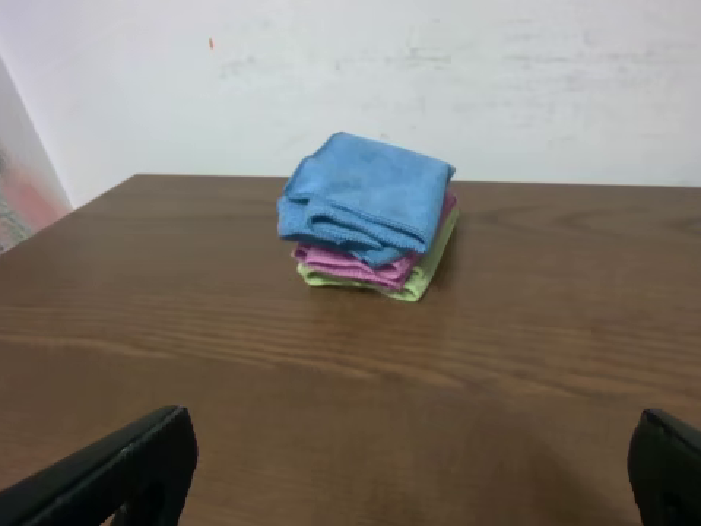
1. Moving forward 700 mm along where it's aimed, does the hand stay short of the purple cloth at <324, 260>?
no
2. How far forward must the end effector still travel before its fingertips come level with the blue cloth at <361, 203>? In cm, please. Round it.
The along-axis distance from the fingertips to the blue cloth at <361, 203> works out to 29 cm.
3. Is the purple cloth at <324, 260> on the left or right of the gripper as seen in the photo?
The purple cloth at <324, 260> is positioned to the gripper's left.
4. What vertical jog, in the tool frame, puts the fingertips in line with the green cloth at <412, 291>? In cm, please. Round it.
For the arm to point straight at the green cloth at <412, 291>, its up/down shift in the tool frame is 13 cm down.
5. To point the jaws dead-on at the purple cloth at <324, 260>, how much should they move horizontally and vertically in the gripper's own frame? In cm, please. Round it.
In the gripper's frame, pointing the fingers straight at the purple cloth at <324, 260> calls for a shift of 7 cm left and 10 cm down.
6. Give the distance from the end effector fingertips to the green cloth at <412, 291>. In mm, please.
The green cloth at <412, 291> is located 306 mm from the end effector's fingertips.
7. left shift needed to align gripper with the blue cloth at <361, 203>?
yes
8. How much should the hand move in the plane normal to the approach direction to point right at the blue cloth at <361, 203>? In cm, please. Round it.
To line the gripper up with the blue cloth at <361, 203> in its own frame, it should move 4 cm left and 5 cm down.
